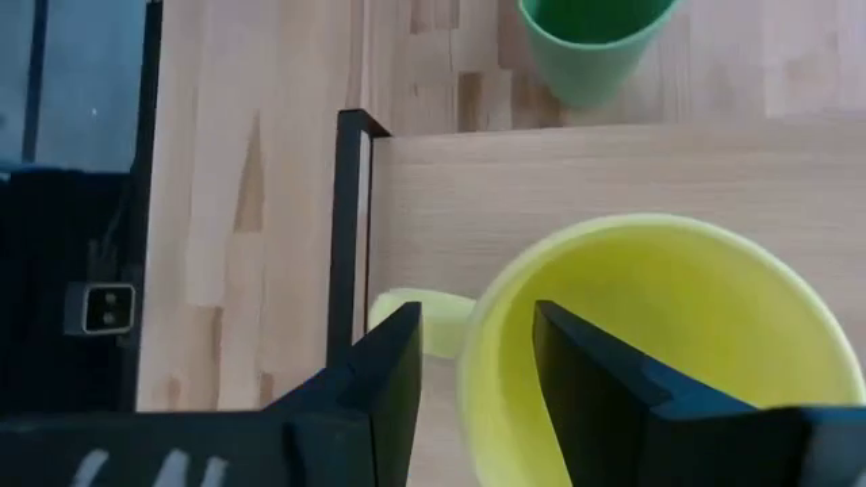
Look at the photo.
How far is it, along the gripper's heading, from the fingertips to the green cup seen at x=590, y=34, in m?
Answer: The green cup seen at x=590, y=34 is 0.265 meters ahead.
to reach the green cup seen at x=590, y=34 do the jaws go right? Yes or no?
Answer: Yes
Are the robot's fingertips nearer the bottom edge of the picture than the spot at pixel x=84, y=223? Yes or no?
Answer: Yes.
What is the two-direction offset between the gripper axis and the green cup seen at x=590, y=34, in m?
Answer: Shift 0.099 meters to the right and 0.089 meters up.
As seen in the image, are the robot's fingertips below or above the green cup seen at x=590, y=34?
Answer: In the image, the robot's fingertips are below the green cup seen at x=590, y=34.
